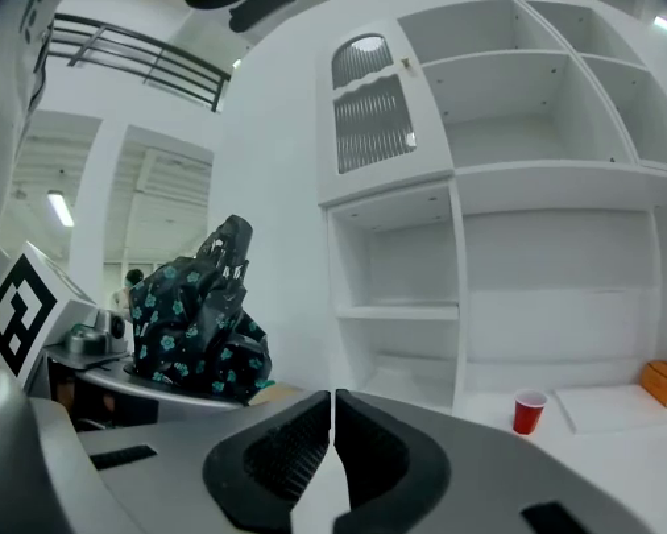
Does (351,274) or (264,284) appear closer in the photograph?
(351,274)

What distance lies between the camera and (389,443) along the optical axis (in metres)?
0.056

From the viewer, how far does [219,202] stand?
49.86 inches

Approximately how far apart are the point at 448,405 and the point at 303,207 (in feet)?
2.746

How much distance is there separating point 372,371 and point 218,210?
53.86 inches

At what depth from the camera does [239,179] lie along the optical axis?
3.722 ft

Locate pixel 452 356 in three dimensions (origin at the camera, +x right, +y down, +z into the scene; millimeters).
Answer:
(361, 261, 508)

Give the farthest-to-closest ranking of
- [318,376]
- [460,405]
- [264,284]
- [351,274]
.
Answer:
[264,284], [318,376], [351,274], [460,405]

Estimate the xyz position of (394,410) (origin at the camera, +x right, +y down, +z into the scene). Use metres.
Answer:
(0.028, 0.063, 0.073)

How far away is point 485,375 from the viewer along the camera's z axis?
0.442m

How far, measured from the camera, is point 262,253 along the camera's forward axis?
0.961m

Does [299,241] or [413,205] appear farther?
[299,241]

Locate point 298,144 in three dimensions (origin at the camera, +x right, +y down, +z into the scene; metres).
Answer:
(-0.158, -0.568, 0.858)

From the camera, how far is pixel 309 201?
80.5 centimetres

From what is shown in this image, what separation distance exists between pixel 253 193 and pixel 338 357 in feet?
3.153

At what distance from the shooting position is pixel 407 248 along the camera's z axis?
0.605m

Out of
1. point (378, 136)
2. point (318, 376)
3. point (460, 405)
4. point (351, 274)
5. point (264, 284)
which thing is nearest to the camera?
point (460, 405)

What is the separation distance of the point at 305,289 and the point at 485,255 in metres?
0.642

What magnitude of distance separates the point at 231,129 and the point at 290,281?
132.7cm

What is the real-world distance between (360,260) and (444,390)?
1.466ft

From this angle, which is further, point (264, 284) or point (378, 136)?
point (264, 284)

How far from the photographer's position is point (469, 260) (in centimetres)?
51.2

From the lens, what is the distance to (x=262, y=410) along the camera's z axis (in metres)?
0.072
